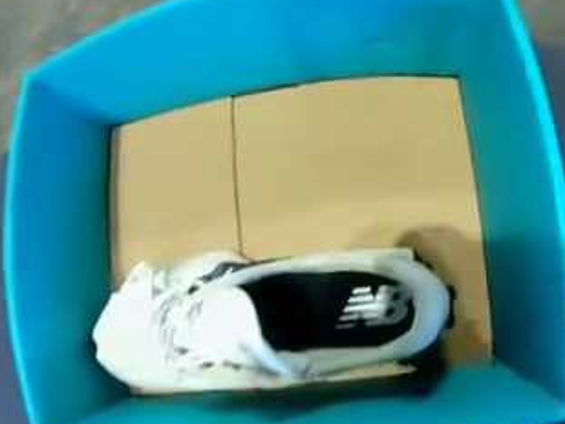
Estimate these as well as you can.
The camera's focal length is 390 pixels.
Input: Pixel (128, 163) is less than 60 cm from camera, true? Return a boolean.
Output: true
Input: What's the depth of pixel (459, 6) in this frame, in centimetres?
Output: about 23.9 cm
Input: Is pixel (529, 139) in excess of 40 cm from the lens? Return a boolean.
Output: false
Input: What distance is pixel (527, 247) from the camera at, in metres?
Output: about 0.207 m
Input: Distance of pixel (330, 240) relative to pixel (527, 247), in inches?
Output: about 6.4 in
